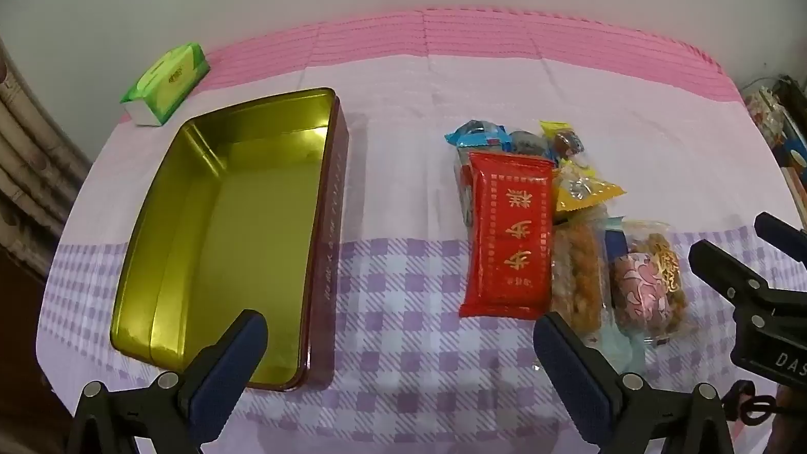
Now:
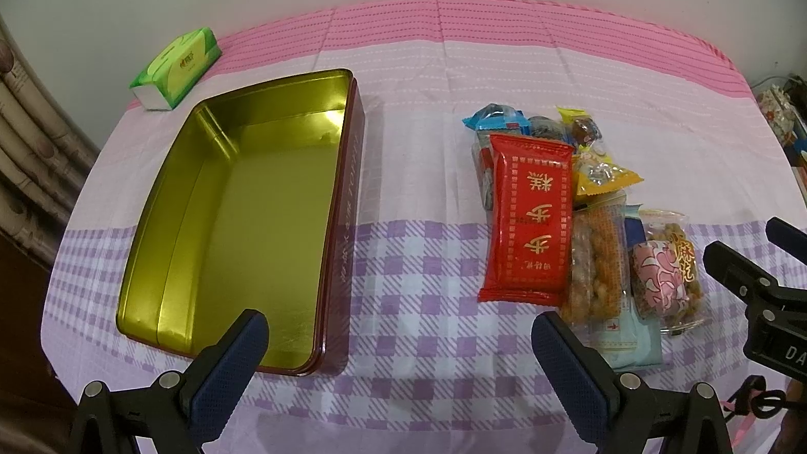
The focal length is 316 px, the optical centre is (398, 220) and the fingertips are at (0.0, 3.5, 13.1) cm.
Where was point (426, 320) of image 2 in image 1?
[409, 336]
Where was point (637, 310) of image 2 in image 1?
[618, 322]
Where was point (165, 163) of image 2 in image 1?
[155, 180]
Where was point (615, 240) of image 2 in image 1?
[596, 254]
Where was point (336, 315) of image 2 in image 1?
[322, 331]
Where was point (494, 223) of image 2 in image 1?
[474, 240]
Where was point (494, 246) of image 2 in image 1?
[474, 263]
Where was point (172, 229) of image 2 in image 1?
[163, 245]
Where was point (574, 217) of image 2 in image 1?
[555, 232]
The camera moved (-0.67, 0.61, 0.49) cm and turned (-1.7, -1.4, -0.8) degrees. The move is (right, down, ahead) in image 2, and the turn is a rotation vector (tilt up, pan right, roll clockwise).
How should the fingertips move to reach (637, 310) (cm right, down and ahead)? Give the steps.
Same point in image 1: (618, 322)
Lens distortion: too large to triangulate
Estimated depth ≈ 15.0 cm
Right of the camera ≈ 14.9 cm
Down from the camera ≈ 5.6 cm
From the fingertips = (right, down, depth) - fingertips = (14.9, 5.6, 15.0) - (0.0, 3.5, 13.1) = (14.9, 2.1, 1.9) cm
Between the fingers? no
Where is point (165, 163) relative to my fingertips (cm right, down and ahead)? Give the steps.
Same point in image 1: (155, 180)
Lens distortion: too large to triangulate
Estimated depth ≈ 22.5 cm
Right of the camera ≈ -21.1 cm
Down from the camera ≈ -5.2 cm
From the fingertips = (right, down, depth) - fingertips = (-21.1, -5.2, 22.5) - (0.0, 3.5, 13.1) = (-21.1, -8.7, 9.4) cm
Between the fingers? no
